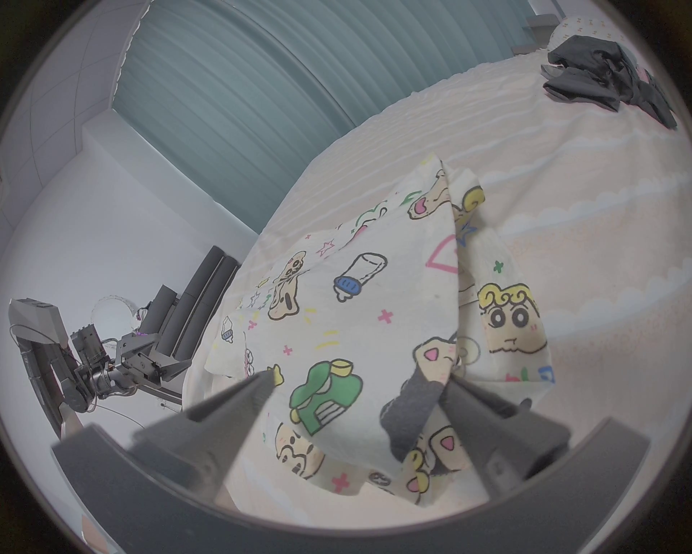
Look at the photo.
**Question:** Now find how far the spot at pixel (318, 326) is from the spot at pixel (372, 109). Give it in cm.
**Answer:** roughly 149.0 cm

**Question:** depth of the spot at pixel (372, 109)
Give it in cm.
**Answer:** roughly 100.1 cm

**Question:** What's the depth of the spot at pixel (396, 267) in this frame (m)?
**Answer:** roughly 0.098 m

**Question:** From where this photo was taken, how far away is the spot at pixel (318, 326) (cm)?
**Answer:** roughly 11.3 cm

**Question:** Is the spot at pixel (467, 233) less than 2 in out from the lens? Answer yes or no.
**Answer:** no

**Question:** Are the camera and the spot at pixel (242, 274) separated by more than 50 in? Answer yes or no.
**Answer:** no

